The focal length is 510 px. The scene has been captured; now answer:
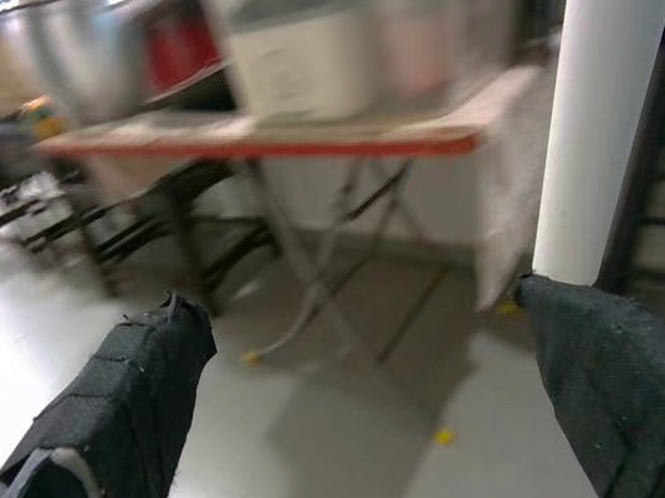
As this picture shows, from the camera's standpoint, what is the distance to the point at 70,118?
3.228 ft

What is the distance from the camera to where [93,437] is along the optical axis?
63 mm

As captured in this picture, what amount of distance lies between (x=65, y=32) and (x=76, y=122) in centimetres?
16.0

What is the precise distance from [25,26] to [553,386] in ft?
3.63

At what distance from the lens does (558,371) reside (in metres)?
0.09

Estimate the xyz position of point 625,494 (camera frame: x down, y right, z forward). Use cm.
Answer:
(3.4, 4.1, 7.0)

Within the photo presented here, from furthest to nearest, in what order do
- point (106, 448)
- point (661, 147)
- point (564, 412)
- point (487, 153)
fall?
point (661, 147)
point (487, 153)
point (564, 412)
point (106, 448)

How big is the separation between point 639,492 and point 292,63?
0.61 meters

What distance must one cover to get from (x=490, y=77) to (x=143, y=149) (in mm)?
520

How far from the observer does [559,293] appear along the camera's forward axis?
95mm

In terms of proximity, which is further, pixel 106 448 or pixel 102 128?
pixel 102 128

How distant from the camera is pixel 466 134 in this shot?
51.0cm

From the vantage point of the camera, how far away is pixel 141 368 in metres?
0.07

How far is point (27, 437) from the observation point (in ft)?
0.22

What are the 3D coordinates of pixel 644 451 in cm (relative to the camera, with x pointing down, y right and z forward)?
(2.7, 4.1, 6.6)

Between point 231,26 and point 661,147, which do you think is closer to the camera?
point 231,26

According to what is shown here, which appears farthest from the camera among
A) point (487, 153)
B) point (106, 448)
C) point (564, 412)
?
point (487, 153)

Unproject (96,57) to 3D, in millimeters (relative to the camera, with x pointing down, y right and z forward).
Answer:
(-345, -425, 919)

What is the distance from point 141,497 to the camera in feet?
0.23

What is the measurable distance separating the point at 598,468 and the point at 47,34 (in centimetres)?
109.2

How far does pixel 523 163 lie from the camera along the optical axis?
0.64 meters

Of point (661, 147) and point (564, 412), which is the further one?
point (661, 147)

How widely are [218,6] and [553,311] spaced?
25.08 inches
